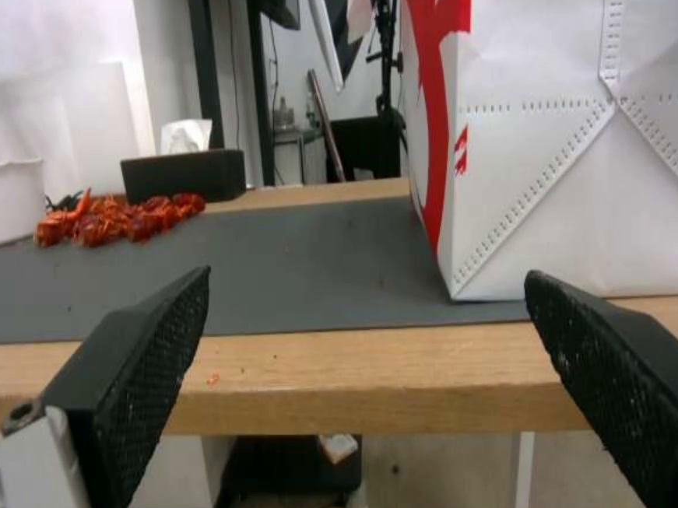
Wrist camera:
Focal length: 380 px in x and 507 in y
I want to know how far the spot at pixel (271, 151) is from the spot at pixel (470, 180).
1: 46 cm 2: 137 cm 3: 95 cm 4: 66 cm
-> 2: 137 cm
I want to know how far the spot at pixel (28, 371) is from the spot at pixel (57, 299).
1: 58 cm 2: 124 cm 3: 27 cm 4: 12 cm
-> 4: 12 cm
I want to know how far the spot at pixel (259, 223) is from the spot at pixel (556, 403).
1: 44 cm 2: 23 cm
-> 1: 44 cm
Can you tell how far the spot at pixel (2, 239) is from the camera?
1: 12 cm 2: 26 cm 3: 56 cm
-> 3: 56 cm
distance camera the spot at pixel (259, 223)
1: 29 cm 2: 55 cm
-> 2: 55 cm
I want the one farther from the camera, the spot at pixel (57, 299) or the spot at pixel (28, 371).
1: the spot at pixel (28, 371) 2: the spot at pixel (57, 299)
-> 2: the spot at pixel (57, 299)
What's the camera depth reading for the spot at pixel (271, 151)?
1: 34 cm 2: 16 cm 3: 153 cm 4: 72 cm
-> 3: 153 cm
